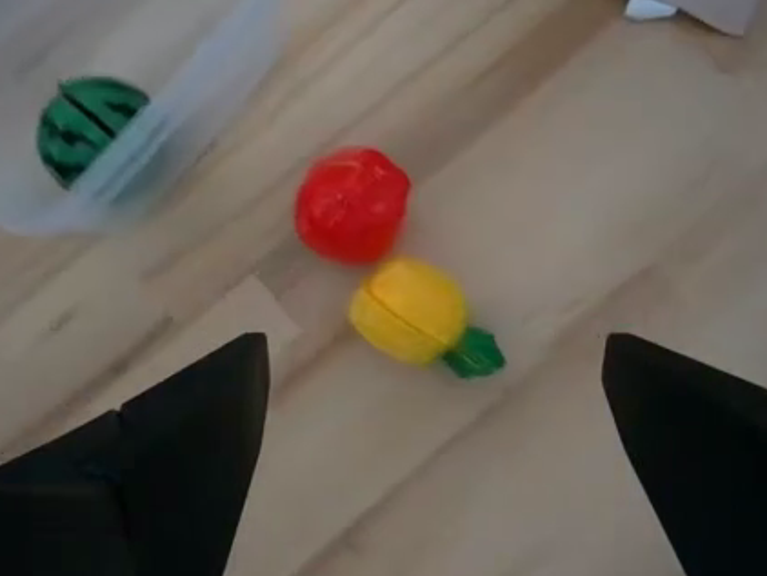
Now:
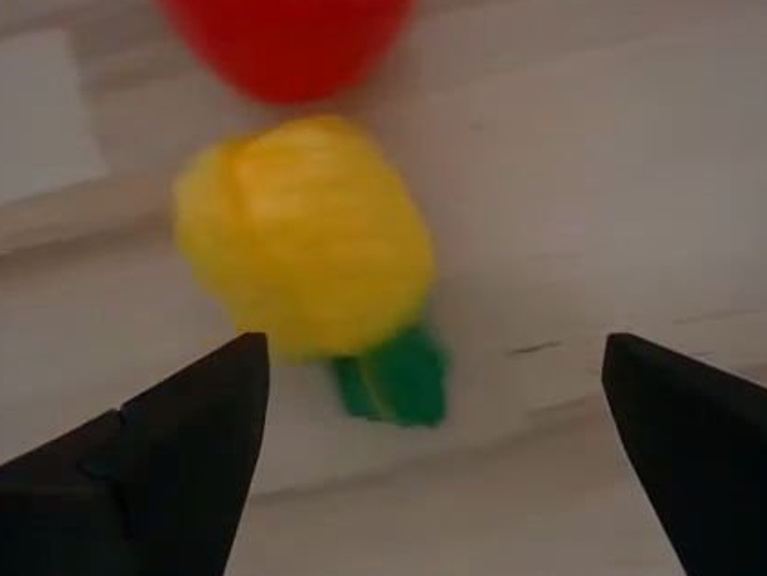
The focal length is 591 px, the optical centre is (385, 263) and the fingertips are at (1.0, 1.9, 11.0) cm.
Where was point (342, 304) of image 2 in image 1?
[439, 325]
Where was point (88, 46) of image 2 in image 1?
[266, 277]
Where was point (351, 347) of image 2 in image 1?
[450, 344]
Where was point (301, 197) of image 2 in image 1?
[404, 291]
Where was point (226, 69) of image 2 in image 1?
[338, 256]
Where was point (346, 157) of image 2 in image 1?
[414, 268]
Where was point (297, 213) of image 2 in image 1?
[406, 298]
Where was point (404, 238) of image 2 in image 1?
[451, 292]
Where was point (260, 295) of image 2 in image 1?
[407, 335]
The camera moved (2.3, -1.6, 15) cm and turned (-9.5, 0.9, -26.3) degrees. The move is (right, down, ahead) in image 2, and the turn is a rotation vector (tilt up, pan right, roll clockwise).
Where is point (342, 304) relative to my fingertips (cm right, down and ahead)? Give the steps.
In image 1: (439, 325)
Lens distortion: small
With the camera's turn undone = (439, 325) rotated by (9.5, -0.9, 26.3) degrees = (419, 245)
Parallax in x = 419 − 342 = 77 px
Pixels from centre = 419 − 385 = 34 px
Depth = (focal length × move right − pixels from centre × move ahead) / parallax = (591 × 2.3 − 34 × 15) / 77 = (1359.3 − 510) / 77 = 849.3 / 77 = 11.0 cm
Right of the camera = (x − centre x) × depth / focal length = (342 − 385) × 11.0 / 591 = -0.8 cm
Down from the camera = (y − centre y) × depth / focal length = (304 − 263) × 11.0 / 591 = 0.8 cm
Offset = (right, down, depth) − fingertips = (-0.8, 0.8, 11.0) − (1.0, 1.9, 11.0) = (-1.8, -1.1, 0.0) cm
Between the fingers? maybe
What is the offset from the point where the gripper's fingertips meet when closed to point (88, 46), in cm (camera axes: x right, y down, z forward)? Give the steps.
In image 1: (266, 277)
Lens distortion: small
With the camera's turn undone = (266, 277) rotated by (9.5, -0.9, 26.3) degrees = (283, 124)
Parallax in x = 283 − 88 = 195 px
Pixels from centre = 283 − 385 = -102 px
Depth = (focal length × move right − pixels from centre × move ahead) / parallax = (591 × 2.3 − (-102) × 15) / 195 = (1359.3 − (-1530)) / 195 = 2889.3 / 195 = 14.8 cm
Right of the camera = (x − centre x) × depth / focal length = (88 − 385) × 14.8 / 591 = -7.4 cm
Down from the camera = (y − centre y) × depth / focal length = (46 − 263) × 14.8 / 591 = -5.4 cm
Offset = (right, down, depth) − fingertips = (-7.4, -5.4, 14.8) − (1.0, 1.9, 11.0) = (-8.4, -7.3, 3.8) cm
Between the fingers? no
